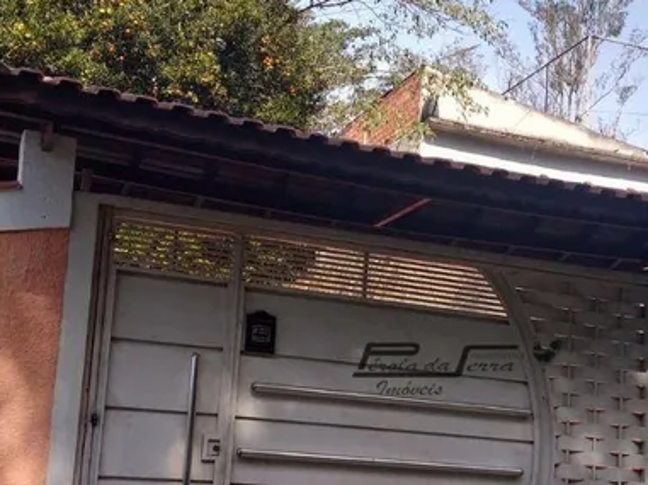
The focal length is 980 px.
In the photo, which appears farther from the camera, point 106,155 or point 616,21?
point 616,21

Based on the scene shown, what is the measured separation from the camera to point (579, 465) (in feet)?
19.6

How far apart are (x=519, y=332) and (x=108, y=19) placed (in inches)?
262

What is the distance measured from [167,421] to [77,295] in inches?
31.7

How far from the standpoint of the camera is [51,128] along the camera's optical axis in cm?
499

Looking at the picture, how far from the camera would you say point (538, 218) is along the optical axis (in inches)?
227

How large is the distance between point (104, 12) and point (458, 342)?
21.8 ft

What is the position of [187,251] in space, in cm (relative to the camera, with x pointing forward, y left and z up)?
(548, 74, -5)

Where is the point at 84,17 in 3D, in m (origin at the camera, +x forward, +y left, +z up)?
(10.96, 2.52, 2.36)

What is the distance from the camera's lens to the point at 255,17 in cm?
1153

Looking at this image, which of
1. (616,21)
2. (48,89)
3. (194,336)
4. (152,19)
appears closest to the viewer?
(48,89)

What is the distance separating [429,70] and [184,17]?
2983 mm

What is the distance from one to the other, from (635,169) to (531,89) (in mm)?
5877

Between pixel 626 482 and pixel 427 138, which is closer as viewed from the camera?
pixel 626 482

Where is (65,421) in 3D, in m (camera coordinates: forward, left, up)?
(4.98, 1.28, -0.90)

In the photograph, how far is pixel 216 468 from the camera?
528cm

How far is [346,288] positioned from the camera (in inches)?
227

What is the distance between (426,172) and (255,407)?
1591 millimetres

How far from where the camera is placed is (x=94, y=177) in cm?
549

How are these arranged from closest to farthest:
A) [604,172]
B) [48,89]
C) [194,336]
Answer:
[48,89], [194,336], [604,172]

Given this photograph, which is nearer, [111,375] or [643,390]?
[111,375]

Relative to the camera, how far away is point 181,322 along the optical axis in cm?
538

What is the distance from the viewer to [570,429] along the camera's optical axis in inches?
237
